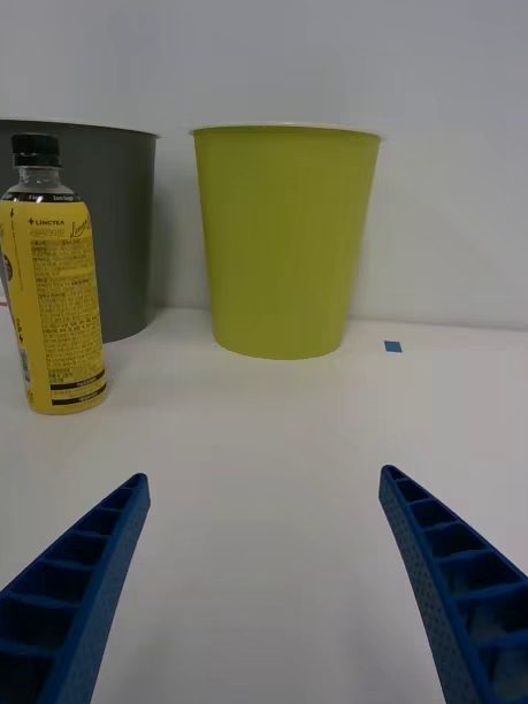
Operator: how far is it the spot at (334, 385) to the spot at (14, 553)
Use inches. Round it.
Robot: 11
Operator: distance from the spot at (326, 426) to the spot at (473, 558), in inches? Round it.
Robot: 10
Operator: distance from camera to the spot at (94, 155), in inches? Round it.
Robot: 17
Operator: What's the camera's distance to the spot at (473, 558), in inches? Round it.
Robot: 4
Operator: Is the separation between the spot at (28, 169) and the camera under 9 inches? Write 1 for yes and 0 for no.
Robot: 0
